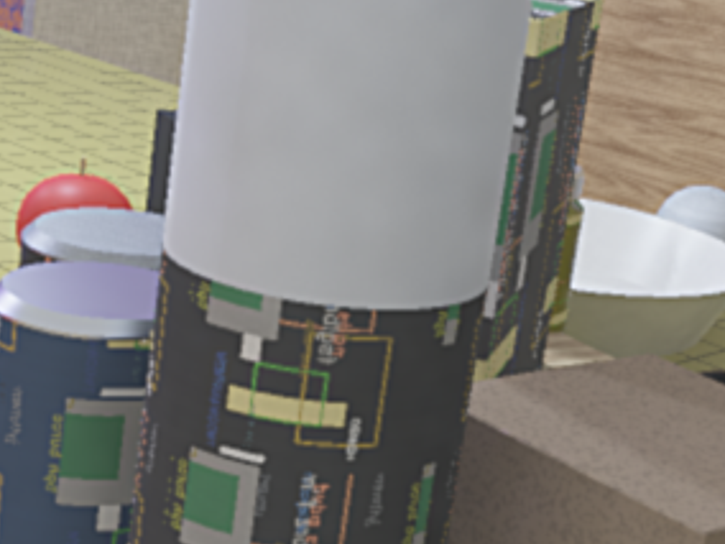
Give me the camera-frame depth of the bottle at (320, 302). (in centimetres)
42.0 centimeters

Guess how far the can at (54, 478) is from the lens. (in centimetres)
50.4 centimeters

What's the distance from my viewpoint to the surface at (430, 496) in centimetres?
45.2 centimeters

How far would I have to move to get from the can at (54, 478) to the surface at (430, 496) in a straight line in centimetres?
11.8 centimeters

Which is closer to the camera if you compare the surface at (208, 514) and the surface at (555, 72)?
the surface at (208, 514)

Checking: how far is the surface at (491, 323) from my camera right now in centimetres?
62.0 centimeters

